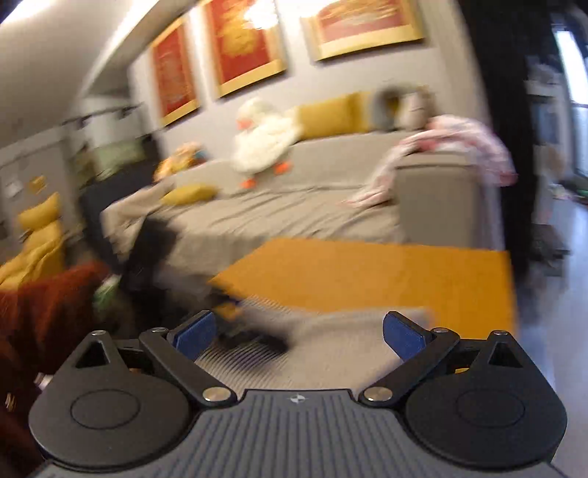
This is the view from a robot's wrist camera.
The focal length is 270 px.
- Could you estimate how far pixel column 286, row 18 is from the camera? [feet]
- 4.3 ft.
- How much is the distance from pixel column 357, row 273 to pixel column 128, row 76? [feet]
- 11.4 ft.
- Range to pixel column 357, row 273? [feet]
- 1.5 ft.
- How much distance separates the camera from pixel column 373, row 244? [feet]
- 1.8 ft.
